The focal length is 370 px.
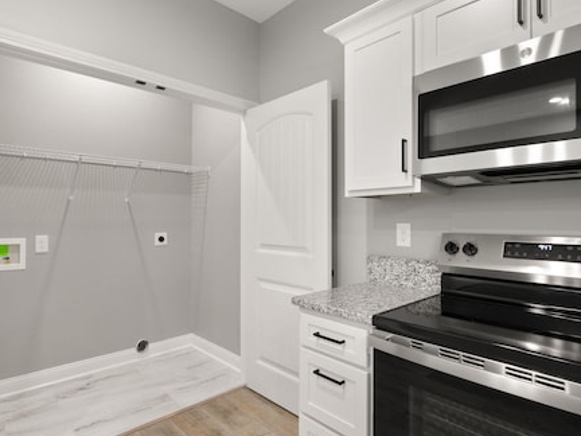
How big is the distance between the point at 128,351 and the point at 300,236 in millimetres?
1938

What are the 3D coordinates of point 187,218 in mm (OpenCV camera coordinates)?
(-1008, 11, 3517)

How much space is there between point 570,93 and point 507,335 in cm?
78

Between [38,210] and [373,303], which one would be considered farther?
[38,210]

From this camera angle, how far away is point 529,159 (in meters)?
1.26

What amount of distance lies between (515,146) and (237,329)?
2425mm

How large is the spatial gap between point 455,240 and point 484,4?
3.08 ft

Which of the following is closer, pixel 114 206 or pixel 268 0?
pixel 268 0

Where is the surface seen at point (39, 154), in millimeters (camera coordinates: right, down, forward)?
(-1747, -441, 2472)

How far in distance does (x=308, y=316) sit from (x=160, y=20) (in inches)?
77.0

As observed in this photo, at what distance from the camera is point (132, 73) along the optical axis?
206 cm

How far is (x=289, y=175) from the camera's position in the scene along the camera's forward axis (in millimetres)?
2347

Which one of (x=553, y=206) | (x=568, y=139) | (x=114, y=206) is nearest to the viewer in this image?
(x=568, y=139)

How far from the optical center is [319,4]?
2391 millimetres

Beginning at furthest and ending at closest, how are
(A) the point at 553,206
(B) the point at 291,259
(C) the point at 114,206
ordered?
(C) the point at 114,206, (B) the point at 291,259, (A) the point at 553,206

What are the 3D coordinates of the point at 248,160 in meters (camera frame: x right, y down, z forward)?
(-0.32, -0.41, 2.66)

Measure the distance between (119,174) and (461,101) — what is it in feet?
8.64

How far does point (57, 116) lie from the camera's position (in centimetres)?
272

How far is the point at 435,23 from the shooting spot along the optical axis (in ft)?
5.04

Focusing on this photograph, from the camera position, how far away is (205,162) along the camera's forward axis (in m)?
3.42

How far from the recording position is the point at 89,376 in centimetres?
279

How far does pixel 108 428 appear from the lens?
210 centimetres

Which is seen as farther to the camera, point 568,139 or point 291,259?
point 291,259
